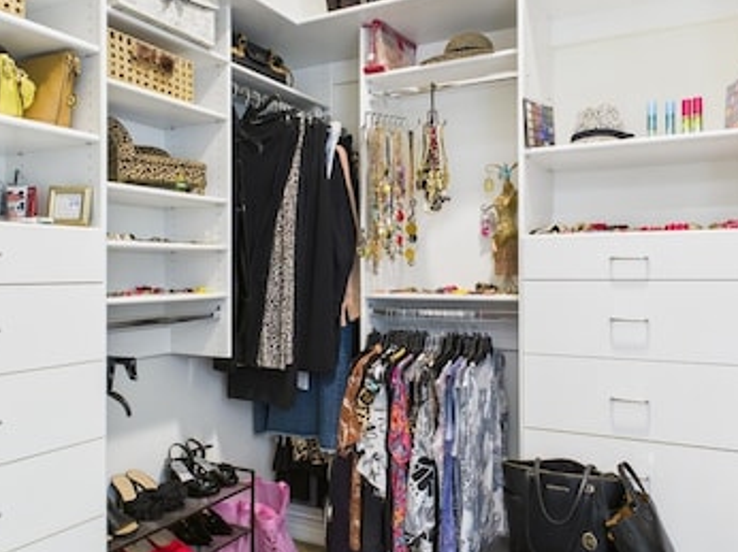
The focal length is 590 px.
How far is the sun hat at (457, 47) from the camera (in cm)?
228.3
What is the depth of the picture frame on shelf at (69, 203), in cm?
160.9
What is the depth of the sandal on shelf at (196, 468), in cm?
216.8
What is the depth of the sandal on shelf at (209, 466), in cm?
225.7
